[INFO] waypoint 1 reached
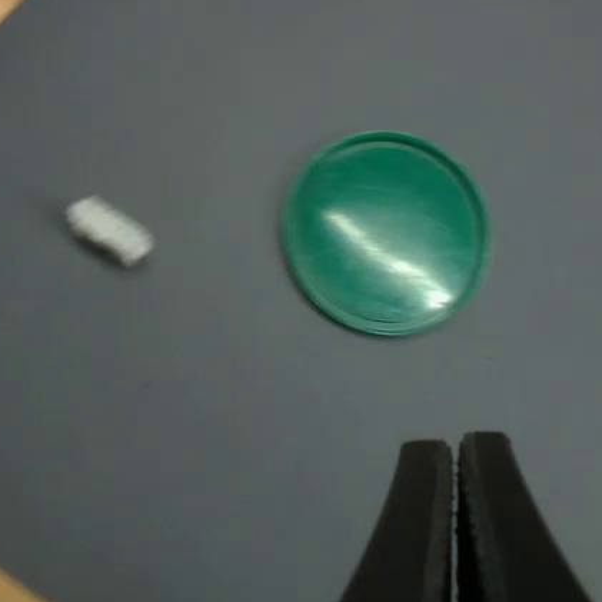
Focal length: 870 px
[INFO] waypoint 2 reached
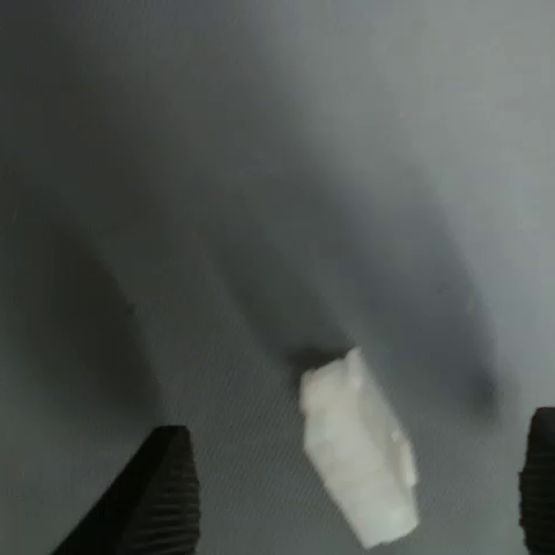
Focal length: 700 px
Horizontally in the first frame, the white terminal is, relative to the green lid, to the left.
